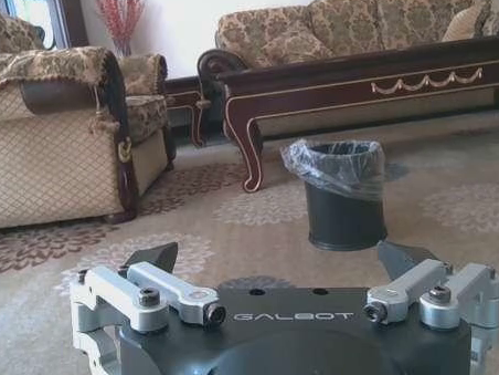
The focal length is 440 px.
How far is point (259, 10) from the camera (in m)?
3.479
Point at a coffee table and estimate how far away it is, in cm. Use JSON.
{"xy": [421, 79], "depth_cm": 178.3}
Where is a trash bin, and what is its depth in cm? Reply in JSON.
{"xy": [342, 193], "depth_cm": 115.4}
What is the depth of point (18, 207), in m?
1.641
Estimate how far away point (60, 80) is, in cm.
142.8
